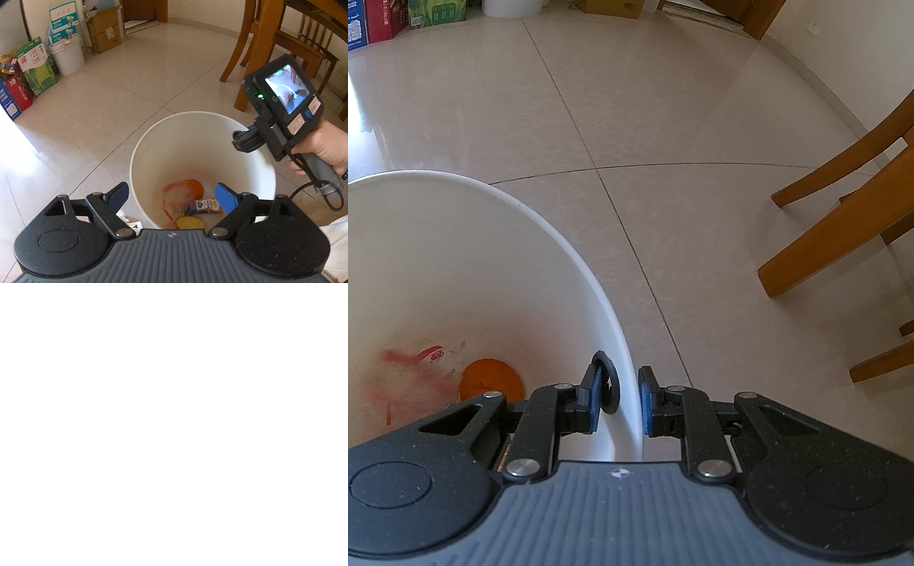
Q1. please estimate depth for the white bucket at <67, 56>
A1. 81.4 cm.

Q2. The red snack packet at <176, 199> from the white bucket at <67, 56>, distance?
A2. 114.1 cm.

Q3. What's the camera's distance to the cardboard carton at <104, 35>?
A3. 100.5 cm.

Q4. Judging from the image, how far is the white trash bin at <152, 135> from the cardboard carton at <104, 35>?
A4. 126.8 cm.

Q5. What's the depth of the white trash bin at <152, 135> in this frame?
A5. 28.7 cm.

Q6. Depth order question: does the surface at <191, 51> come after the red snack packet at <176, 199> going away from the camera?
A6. Yes.

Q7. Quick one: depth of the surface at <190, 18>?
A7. 152.0 cm.

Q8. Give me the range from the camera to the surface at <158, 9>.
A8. 150.6 cm.

